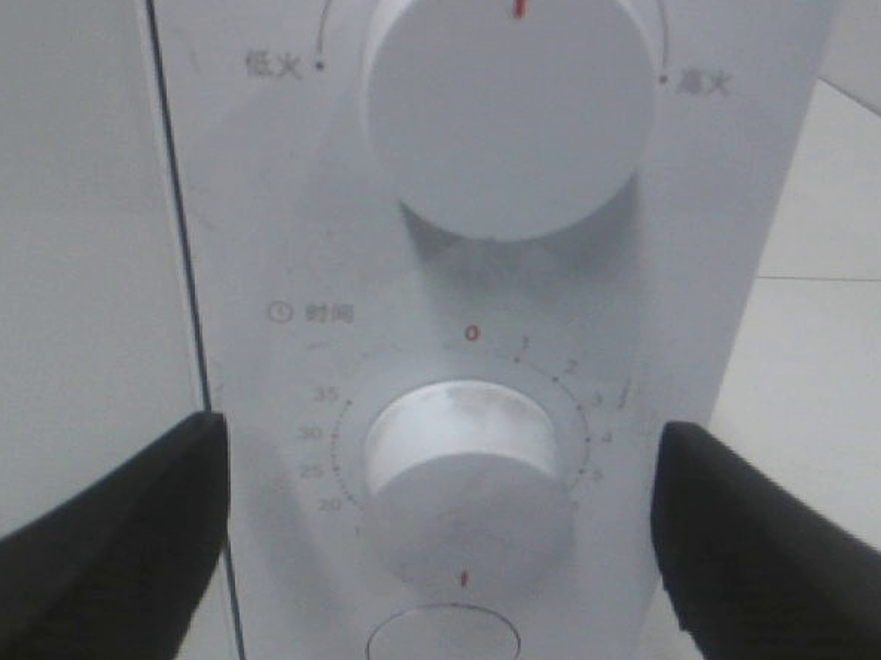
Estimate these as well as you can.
**Question:** Tell me how the hand must move, in its own frame, to be at the larger knob at <509, 95>. (Unit: centimeters) Round it.
**Answer:** 1 cm to the right, 6 cm up and 1 cm back to reach the larger knob at <509, 95>.

